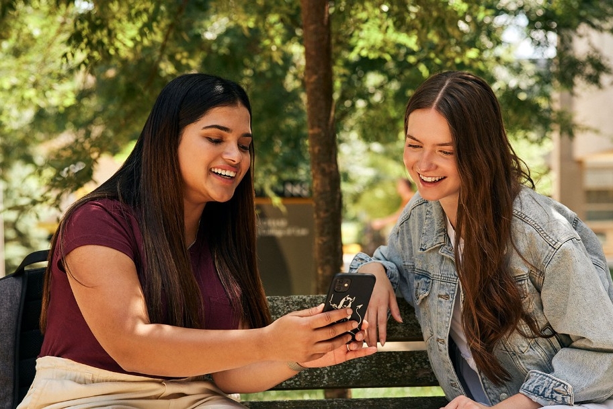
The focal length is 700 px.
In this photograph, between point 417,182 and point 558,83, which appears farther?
point 558,83

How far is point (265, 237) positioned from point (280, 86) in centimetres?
236

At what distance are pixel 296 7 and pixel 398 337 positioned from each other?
3439 mm

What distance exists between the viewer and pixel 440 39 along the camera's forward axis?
4781mm

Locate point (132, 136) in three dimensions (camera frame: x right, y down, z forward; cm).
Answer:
(-175, -69, 705)

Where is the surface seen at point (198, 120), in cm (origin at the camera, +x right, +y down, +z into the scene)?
(-41, -32, 269)

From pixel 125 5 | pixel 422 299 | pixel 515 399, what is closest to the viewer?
pixel 515 399

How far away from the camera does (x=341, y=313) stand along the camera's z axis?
227 centimetres

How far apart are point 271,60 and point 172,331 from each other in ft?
16.1

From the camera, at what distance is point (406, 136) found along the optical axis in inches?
111

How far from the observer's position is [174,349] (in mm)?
2311

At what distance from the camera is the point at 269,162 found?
21.9 feet

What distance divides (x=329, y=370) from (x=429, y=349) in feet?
1.96

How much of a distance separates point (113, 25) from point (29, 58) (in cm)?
240

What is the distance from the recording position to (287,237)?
8844 millimetres

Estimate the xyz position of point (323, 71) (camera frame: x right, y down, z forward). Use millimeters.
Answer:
(107, -830, 4379)

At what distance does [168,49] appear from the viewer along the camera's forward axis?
19.1ft

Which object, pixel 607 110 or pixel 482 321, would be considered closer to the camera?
pixel 482 321

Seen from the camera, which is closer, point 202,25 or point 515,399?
point 515,399

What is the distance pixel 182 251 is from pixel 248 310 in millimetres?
444

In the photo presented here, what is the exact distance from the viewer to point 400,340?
133 inches

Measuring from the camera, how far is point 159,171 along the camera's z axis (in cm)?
266

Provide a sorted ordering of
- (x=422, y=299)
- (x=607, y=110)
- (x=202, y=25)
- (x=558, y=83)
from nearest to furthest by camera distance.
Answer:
1. (x=422, y=299)
2. (x=202, y=25)
3. (x=558, y=83)
4. (x=607, y=110)
